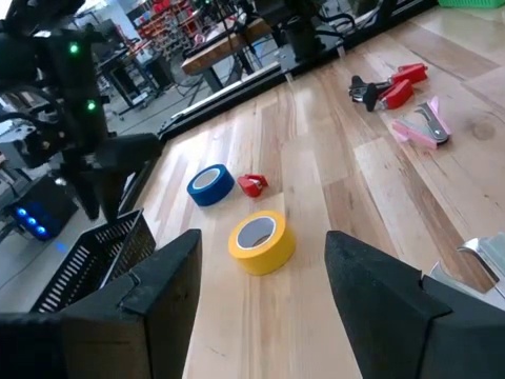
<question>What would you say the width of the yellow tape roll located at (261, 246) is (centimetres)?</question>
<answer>6 cm</answer>
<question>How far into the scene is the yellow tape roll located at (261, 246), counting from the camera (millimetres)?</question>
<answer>302 mm</answer>
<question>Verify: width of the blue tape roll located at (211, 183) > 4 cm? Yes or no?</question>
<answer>yes</answer>
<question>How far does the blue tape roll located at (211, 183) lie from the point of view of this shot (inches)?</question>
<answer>18 in</answer>
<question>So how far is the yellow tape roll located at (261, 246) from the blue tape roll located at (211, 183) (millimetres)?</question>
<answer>167 mm</answer>
